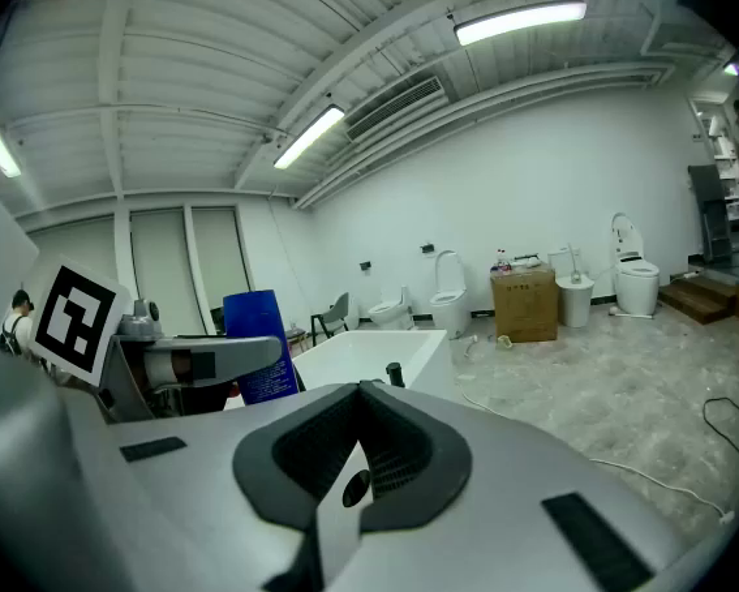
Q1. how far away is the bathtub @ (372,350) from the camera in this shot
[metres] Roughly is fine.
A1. 1.24 metres

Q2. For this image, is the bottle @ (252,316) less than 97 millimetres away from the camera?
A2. no

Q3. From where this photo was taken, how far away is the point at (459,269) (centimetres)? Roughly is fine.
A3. 232 centimetres

